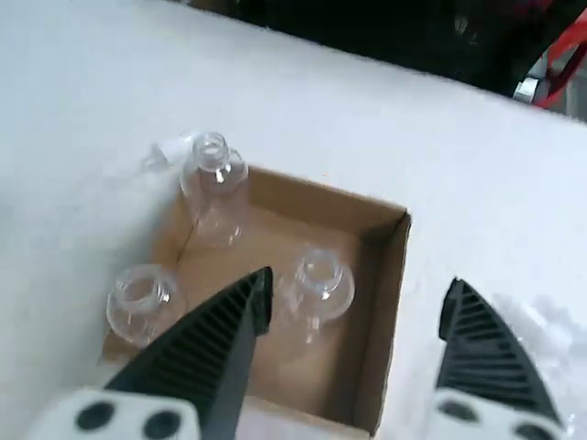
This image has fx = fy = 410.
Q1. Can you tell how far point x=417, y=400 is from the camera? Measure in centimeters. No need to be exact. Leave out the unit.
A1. 29

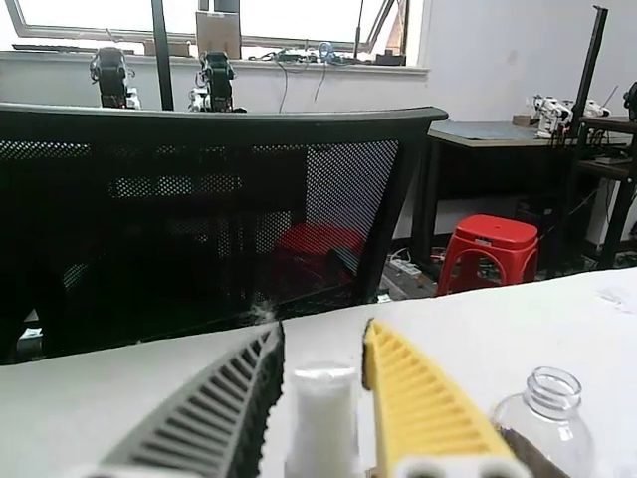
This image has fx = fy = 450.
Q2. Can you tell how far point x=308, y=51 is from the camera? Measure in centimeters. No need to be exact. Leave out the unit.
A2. 212

